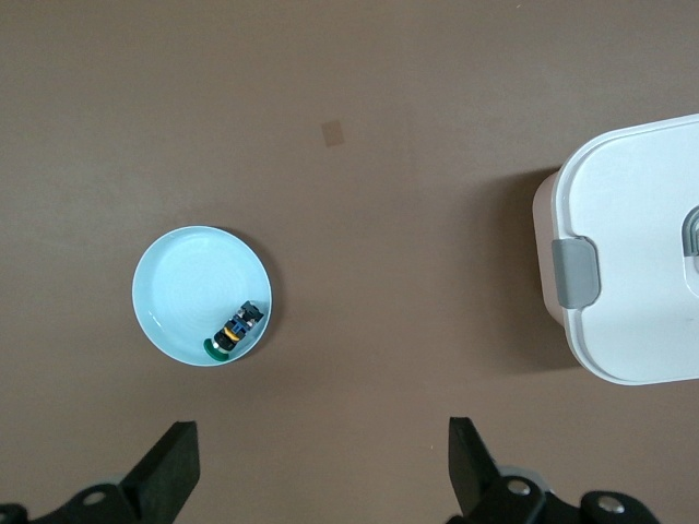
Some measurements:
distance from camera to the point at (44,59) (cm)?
~53.7 cm

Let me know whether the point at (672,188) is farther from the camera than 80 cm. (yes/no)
No

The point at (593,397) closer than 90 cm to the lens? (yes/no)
Yes

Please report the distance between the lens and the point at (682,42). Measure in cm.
~48.9 cm

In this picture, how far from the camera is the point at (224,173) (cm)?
~54.1 cm

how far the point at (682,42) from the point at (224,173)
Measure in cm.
~56.7 cm

